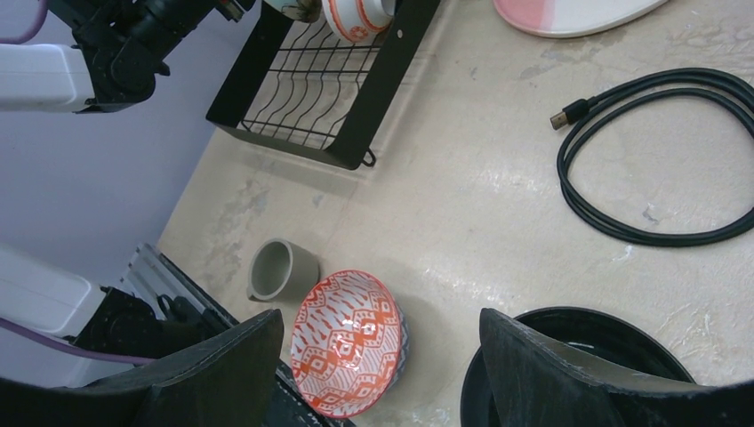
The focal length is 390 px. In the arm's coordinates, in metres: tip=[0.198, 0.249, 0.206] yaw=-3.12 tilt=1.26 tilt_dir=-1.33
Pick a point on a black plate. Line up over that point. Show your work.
Black plate: pixel (595, 333)
Going straight down, the gripper lands at: (523, 359)
Offset right in the picture ≈ 0.054 m
Offset up in the picture ≈ 0.012 m
Picture right, in the arm's axes = (cos(yaw), sin(yaw)) = (cos(-3.12), sin(-3.12)) = (-1.000, -0.022)
Picture up, in the arm's axes = (-sin(yaw), cos(yaw)) = (0.022, -1.000)
Move = offset right · picture right + offset up · picture up = 0.054 · (-1.000, -0.022) + 0.012 · (0.022, -1.000) = (-0.054, -0.013) m
Target = tip + move = (0.198, 0.249) + (-0.054, -0.013) = (0.144, 0.236) m
Length of the move = √((-0.054)² + (-0.013)²) = 0.056 m
Lined up to begin with (within 0.02 m)? 0.056 ≥ 0.02, so no
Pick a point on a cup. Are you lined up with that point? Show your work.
Cup: pixel (270, 277)
Going straight down, the gripper lands at: (523, 359)
Offset right in the picture ≈ -0.254 m
Offset up in the picture ≈ 0.101 m
Picture right, in the arm's axes = (cos(yaw), sin(yaw)) = (cos(-3.12), sin(-3.12)) = (-1.000, -0.022)
Picture up, in the arm's axes = (-sin(yaw), cos(yaw)) = (0.022, -1.000)
Move = offset right · picture right + offset up · picture up = -0.254 · (-1.000, -0.022) + 0.101 · (0.022, -1.000) = (0.256, -0.095) m
Target = tip + move = (0.198, 0.249) + (0.256, -0.095) = (0.454, 0.154) m
Length of the move = √(0.256² + (-0.095)²) = 0.273 m
Lined up (within 0.02 m)? 0.273 ≥ 0.02, so no
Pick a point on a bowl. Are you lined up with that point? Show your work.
Bowl: pixel (349, 342)
Going straight down, the gripper lands at: (523, 359)
Offset right in the picture ≈ -0.157 m
Offset up in the picture ≈ 0.024 m
Picture right, in the arm's axes = (cos(yaw), sin(yaw)) = (cos(-3.12), sin(-3.12)) = (-1.000, -0.022)
Picture up, in the arm's axes = (-sin(yaw), cos(yaw)) = (0.022, -1.000)
Move = offset right · picture right + offset up · picture up = -0.157 · (-1.000, -0.022) + 0.024 · (0.022, -1.000) = (0.158, -0.021) m
Target = tip + move = (0.198, 0.249) + (0.158, -0.021) = (0.356, 0.228) m
Length of the move = √(0.158² + (-0.021)²) = 0.159 m
Lined up (within 0.02 m)? 0.159 ≥ 0.02, so no
